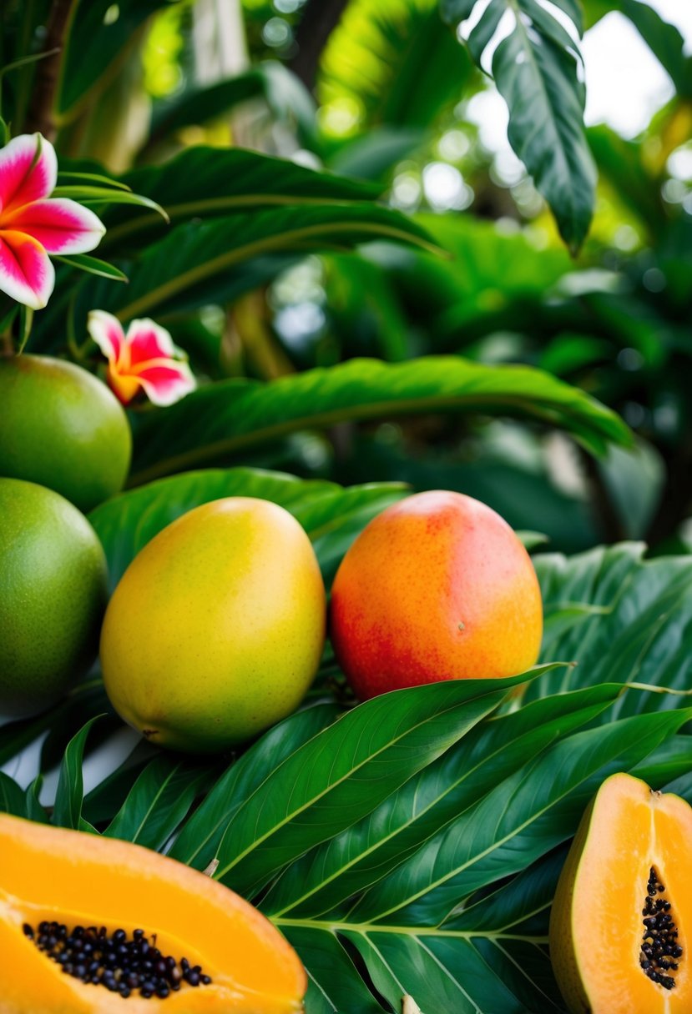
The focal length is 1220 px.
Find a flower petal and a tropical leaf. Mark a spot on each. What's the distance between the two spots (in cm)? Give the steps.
Flower petal: pixel (166, 381), depth ~ 59.7 cm
Tropical leaf: pixel (358, 400), depth ~ 71.6 cm
Difference across the image ~ 9.5 cm
Depth difference = 71.6 - 59.7 = 11.9 cm
Total distance = sqrt(difference across the image**2 + depth difference**2) = sqrt(9.5**2 + 11.9**2) = 15.2 cm
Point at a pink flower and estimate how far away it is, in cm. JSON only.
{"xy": [141, 359], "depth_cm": 59.9}
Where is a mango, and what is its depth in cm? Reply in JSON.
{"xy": [216, 627], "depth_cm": 47.9}
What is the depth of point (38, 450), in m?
0.538
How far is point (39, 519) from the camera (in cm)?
50.5
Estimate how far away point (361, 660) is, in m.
0.509
